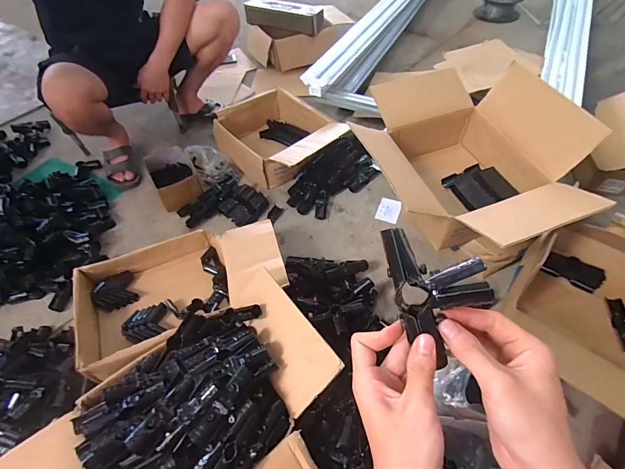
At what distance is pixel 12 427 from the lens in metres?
0.67

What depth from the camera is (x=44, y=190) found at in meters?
1.12

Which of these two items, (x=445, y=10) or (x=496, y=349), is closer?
(x=496, y=349)

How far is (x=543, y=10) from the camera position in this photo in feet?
6.55

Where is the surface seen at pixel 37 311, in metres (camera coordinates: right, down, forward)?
(-0.716, 0.200, 0.925)

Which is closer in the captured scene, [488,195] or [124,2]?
[488,195]

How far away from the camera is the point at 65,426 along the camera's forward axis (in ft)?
2.01

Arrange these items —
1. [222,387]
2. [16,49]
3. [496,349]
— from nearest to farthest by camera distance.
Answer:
1. [496,349]
2. [222,387]
3. [16,49]

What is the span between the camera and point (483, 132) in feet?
3.12

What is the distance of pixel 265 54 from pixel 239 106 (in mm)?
551

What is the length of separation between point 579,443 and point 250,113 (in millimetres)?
1302

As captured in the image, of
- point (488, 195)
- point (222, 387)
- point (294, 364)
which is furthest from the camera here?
point (488, 195)

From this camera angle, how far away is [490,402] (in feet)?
0.90

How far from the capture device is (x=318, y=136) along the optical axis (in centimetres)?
113.9

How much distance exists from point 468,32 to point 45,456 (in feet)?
7.76

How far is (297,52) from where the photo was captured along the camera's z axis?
1638 mm

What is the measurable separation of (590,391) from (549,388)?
45.8 centimetres

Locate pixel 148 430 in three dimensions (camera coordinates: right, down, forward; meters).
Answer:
(-0.252, 0.301, 0.546)

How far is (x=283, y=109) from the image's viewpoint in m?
1.37

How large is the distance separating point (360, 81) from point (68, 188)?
114.0cm

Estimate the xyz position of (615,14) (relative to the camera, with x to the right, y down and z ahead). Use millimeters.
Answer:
(1514, -1098, 1777)

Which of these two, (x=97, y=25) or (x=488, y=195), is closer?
(x=488, y=195)

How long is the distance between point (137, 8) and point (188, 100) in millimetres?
318
